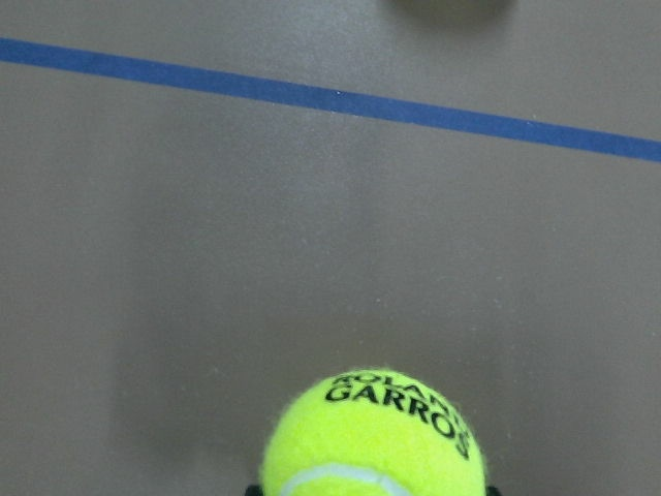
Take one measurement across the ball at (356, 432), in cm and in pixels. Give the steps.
Real size ≈ 5.7 cm
Opposite edges: (274, 432), (471, 432)
Size in pixels = 471 − 274 = 197 px
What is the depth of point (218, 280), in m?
0.187
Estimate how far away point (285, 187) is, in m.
0.197
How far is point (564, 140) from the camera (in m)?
0.214
